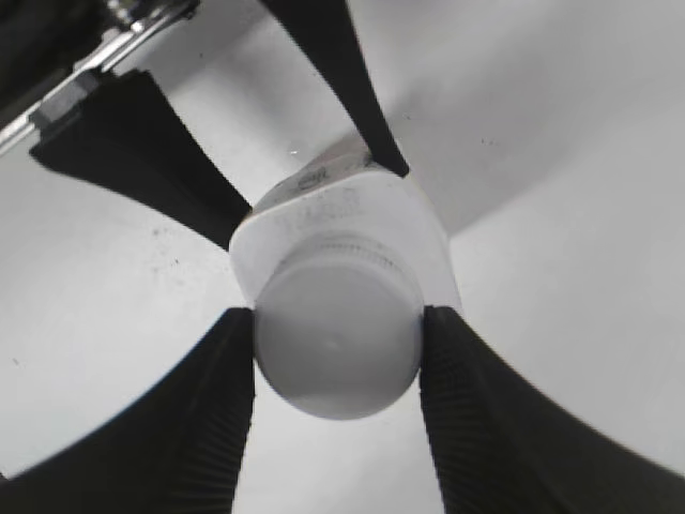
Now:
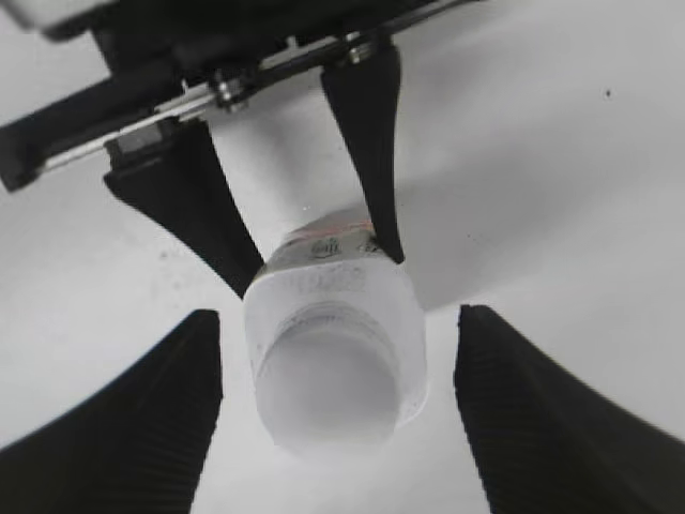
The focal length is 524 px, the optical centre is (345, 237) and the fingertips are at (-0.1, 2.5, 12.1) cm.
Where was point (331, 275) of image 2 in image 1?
[319, 204]
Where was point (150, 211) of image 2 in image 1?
[95, 178]
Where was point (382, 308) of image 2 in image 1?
[387, 229]
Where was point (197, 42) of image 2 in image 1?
out of view
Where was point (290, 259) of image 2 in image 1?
[273, 198]
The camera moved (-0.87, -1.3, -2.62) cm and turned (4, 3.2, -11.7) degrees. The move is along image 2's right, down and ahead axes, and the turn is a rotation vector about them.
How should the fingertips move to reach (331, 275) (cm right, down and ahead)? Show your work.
Match in image 1: (319, 204)
Lens distortion: small
With the camera's turn undone = (319, 204) rotated by (-4, -3.2, 11.7) degrees = (293, 233)
Parallax in y = 233 - 275 = -42 px
Pixels from centre = 233 - 237 = -4 px
Depth = (focal length × move down - pixels from centre × move ahead) / parallax = (524 × (-1.3) - (-4) × (-2.62)) / (-42) = (-681.2 - 10.48) / (-42) = -691.68 / (-42) = 16.5 cm
Right of the camera = (x - centre x) × depth / focal length = (331 - 345) × 16.5 / 524 = -0.4 cm
Down from the camera = (y - centre y) × depth / focal length = (275 - 237) × 16.5 / 524 = 1.2 cm
From the fingertips = (right, down, depth) - fingertips = (-0.4, 1.2, 16.5) - (-0.1, 2.5, 12.1) = (-0.3, -1.3, 4.4) cm
Between the fingers? no
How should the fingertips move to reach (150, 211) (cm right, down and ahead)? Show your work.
Match in image 1: (95, 178)
Lens distortion: small
With the camera's turn undone = (95, 178) rotated by (-4, -3.2, 11.7) degrees = (75, 160)
Parallax in x = 75 - 150 = -75 px
Pixels from centre = 75 - 345 = -270 px
Depth = (focal length × move right - pixels from centre × move ahead) / parallax = (524 × (-0.87) - (-270) × (-2.62)) / (-75) = (-455.88 - 707.4) / (-75) = -1163.28 / (-75) = 15.5 cm
Right of the camera = (x - centre x) × depth / focal length = (150 - 345) × 15.5 / 524 = -5.8 cm
Down from the camera = (y - centre y) × depth / focal length = (211 - 237) × 15.5 / 524 = -0.8 cm
From the fingertips = (right, down, depth) - fingertips = (-5.8, -0.8, 15.5) - (-0.1, 2.5, 12.1) = (-5.7, -3.3, 3.4) cm
Between the fingers? no
